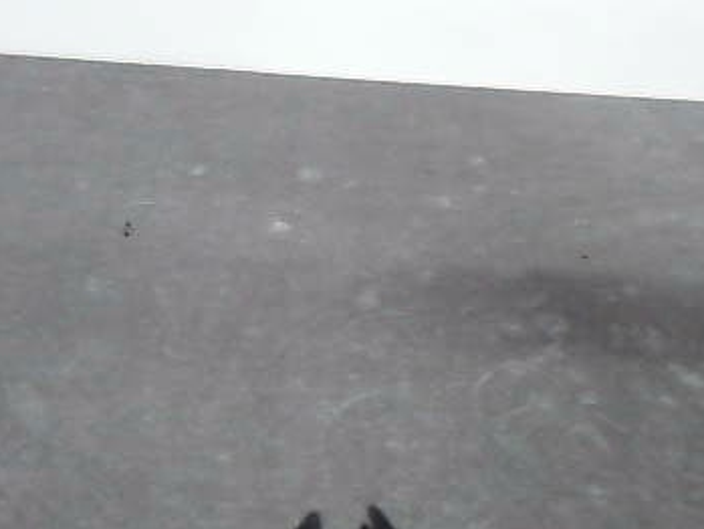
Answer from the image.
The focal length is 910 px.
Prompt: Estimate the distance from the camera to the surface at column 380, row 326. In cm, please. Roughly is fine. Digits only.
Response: 41

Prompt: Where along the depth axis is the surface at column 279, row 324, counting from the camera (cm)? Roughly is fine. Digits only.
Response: 40

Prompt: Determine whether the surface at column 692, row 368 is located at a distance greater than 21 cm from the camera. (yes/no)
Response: Yes.

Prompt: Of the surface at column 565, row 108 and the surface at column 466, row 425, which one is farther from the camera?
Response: surface at column 565, row 108

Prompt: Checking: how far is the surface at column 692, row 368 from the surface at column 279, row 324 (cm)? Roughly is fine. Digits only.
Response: 18

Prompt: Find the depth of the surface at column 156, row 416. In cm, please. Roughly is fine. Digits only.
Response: 33

